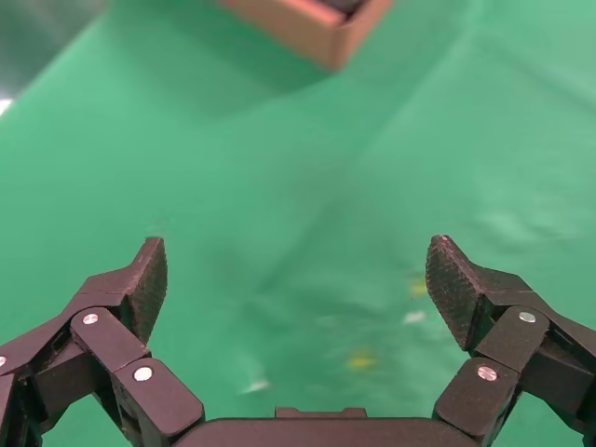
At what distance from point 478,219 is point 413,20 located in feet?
0.542

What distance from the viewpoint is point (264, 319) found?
27.6cm

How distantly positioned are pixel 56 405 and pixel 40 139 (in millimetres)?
307

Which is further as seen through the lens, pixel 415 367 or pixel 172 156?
pixel 172 156

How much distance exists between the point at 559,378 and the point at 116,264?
27.7 cm

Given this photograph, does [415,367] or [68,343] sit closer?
[68,343]

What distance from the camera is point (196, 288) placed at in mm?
286

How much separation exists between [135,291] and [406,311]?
19.8 cm

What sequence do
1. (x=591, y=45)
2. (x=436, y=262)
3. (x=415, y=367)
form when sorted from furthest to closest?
1. (x=591, y=45)
2. (x=415, y=367)
3. (x=436, y=262)

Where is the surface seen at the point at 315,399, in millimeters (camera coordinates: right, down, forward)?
(11, 114, 261)

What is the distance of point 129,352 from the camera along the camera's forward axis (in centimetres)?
8.8

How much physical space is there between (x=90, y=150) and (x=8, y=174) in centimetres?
7.5

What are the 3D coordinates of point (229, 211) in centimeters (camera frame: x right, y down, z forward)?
(-5.1, -0.9, 29.8)

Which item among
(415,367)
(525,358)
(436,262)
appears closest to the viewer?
(525,358)

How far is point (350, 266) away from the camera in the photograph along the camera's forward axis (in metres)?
0.280

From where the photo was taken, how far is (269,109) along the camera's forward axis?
0.316m

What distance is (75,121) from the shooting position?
0.330m

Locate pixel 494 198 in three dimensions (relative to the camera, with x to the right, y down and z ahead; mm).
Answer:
(133, -17, 284)

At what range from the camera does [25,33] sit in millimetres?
362

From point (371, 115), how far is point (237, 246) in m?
0.139

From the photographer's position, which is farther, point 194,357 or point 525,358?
point 194,357

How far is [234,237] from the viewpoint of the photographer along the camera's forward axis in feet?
0.961

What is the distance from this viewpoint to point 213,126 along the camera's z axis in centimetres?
31.7
